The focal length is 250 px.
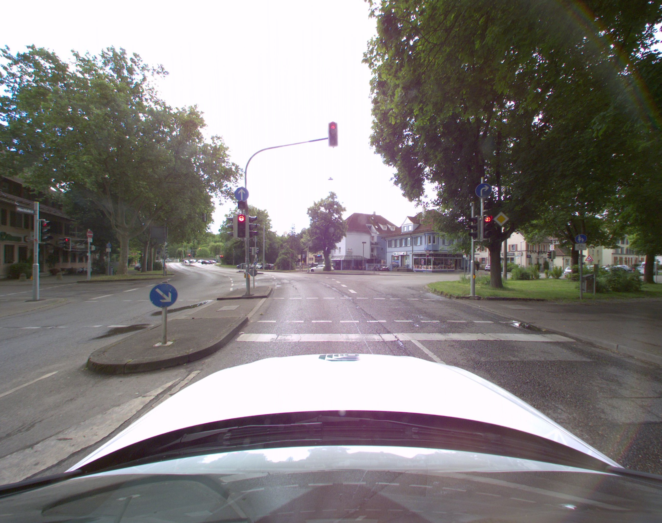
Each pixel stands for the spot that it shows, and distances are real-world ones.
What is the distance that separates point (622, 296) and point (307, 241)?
110 feet

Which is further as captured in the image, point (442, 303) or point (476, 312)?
point (442, 303)

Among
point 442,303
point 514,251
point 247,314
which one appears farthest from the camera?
point 514,251

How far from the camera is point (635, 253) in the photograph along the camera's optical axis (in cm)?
1796

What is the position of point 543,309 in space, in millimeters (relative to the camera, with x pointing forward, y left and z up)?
(8191, -6859, -1611)

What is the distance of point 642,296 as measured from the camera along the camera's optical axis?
12.1m

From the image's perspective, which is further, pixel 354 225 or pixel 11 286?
pixel 354 225

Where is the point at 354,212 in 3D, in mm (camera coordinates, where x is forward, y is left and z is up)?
(64127, -4852, 12240)

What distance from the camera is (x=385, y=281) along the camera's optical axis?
66.2ft

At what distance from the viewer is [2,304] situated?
976 centimetres

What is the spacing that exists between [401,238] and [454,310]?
145 ft

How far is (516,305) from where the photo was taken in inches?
345

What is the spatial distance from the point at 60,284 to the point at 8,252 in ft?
27.8

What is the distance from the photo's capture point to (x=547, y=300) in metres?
10.8

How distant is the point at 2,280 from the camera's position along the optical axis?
20.2 meters

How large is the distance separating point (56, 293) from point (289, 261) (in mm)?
31062

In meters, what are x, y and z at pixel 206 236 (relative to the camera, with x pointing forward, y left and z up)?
(52.67, 27.41, 4.84)

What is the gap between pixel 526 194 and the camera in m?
10.1

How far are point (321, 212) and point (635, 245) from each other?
28.7 m

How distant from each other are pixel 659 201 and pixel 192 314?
2336cm

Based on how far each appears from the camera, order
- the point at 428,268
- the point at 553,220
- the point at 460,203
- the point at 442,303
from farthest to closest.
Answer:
1. the point at 428,268
2. the point at 553,220
3. the point at 460,203
4. the point at 442,303

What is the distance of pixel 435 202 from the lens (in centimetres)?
1641

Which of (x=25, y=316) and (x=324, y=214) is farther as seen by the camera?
(x=324, y=214)
